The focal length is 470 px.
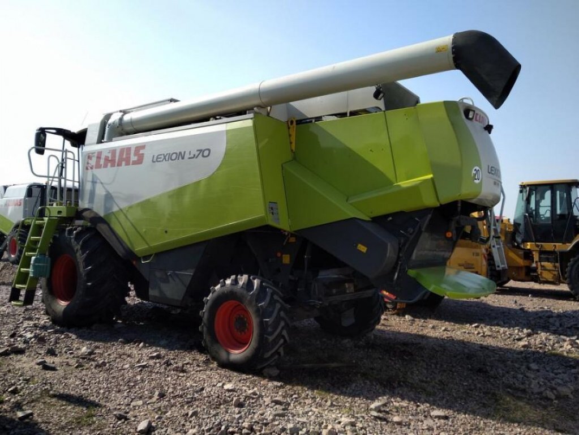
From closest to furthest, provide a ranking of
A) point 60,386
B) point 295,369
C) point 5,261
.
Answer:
point 60,386
point 295,369
point 5,261

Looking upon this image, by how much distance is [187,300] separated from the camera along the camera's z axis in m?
5.51

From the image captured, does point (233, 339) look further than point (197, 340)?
No

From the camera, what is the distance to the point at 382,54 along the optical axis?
14.3ft

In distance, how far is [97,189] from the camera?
6352 millimetres

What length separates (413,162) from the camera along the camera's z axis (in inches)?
173

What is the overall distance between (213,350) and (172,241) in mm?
1406

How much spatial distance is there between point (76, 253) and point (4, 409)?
3.00 metres

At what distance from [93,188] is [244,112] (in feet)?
8.22

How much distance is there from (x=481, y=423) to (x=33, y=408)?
3.39 m

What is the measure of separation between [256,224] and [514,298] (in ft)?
28.6

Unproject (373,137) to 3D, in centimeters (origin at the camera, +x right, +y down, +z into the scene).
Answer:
(82, -78, 461)

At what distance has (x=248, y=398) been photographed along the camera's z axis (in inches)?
151

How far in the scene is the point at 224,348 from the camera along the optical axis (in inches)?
186

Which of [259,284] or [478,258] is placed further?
[478,258]

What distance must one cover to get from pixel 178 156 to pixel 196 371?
2.36 metres

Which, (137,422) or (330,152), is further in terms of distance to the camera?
(330,152)

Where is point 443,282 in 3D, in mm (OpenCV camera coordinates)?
(1502, 632, 4605)

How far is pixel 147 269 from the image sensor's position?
5816mm

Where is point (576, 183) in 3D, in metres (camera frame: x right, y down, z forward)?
(7.01, -0.82, 11.52)

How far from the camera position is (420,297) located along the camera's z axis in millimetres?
4789

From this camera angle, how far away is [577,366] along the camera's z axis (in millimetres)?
5160

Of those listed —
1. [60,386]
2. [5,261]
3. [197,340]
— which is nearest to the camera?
[60,386]
